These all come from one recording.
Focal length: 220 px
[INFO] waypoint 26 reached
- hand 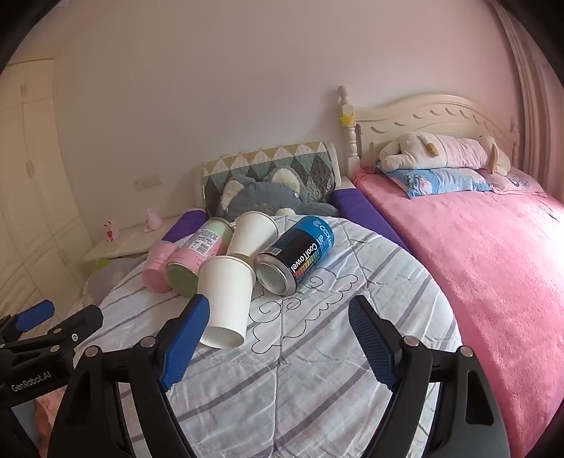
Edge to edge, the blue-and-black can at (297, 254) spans 5.8 centimeters.
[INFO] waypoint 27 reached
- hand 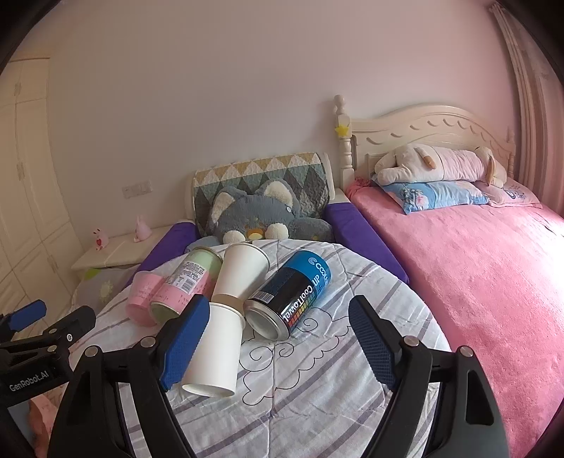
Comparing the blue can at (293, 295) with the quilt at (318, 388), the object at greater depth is the blue can.
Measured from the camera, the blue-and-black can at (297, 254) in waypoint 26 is 25.6 centimeters away.
